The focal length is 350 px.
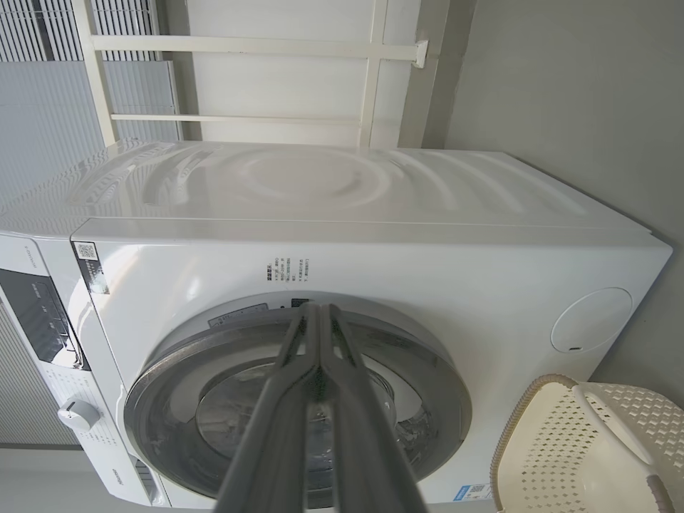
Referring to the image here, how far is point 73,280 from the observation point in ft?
1.121

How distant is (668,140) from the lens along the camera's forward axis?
0.408 m

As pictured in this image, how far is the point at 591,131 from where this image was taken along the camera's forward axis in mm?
517

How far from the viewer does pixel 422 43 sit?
90.9 centimetres

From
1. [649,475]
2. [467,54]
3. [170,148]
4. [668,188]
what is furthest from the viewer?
[467,54]

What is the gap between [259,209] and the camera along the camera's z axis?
0.397 metres

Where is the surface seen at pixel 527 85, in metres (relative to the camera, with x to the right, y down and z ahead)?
(0.337, -0.310, 0.648)

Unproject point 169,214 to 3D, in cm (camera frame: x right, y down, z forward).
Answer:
(-19.2, -4.7, 37.1)

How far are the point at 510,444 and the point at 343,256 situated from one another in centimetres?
38.9

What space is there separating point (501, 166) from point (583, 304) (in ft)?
0.919

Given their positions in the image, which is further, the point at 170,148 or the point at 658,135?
the point at 170,148

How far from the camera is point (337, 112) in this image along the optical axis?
102.3 cm

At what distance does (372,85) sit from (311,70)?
175 millimetres

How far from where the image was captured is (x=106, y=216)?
36.0 centimetres

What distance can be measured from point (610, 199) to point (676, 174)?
0.285ft

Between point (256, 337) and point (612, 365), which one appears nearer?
point (256, 337)

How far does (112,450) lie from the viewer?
0.501 m

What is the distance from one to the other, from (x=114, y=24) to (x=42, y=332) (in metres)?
0.842

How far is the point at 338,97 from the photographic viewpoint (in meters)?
1.003

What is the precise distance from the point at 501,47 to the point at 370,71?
1.117 feet

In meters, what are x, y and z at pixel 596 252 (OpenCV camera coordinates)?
(0.264, -0.004, 0.376)

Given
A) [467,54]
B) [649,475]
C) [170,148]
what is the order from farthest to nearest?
[467,54]
[170,148]
[649,475]
